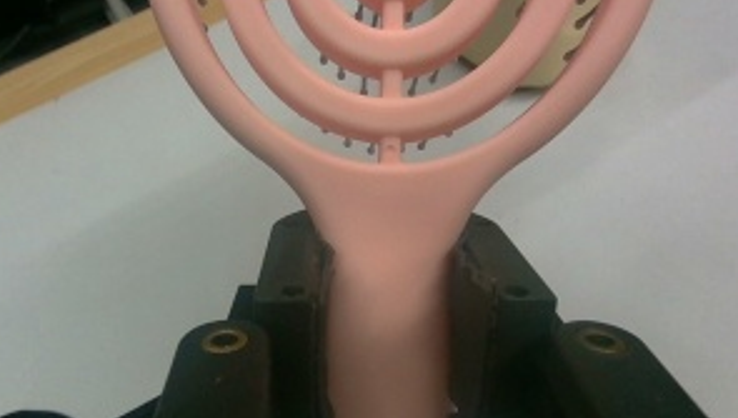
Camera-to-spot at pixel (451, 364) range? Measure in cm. Somewhere near 8.2 cm.
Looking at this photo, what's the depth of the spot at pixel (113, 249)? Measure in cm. Its depth is about 24.2 cm.
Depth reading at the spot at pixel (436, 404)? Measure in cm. Roughly 8.1 cm.
